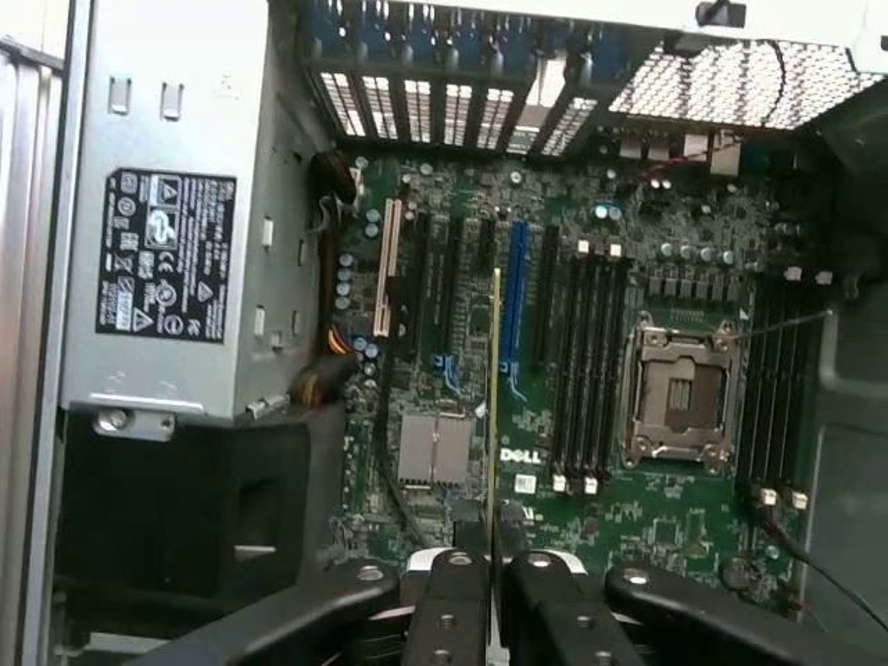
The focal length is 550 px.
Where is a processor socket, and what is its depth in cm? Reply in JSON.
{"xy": [683, 373], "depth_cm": 35.6}
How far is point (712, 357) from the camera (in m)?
0.354
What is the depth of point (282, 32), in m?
0.226
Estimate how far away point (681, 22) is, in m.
0.206
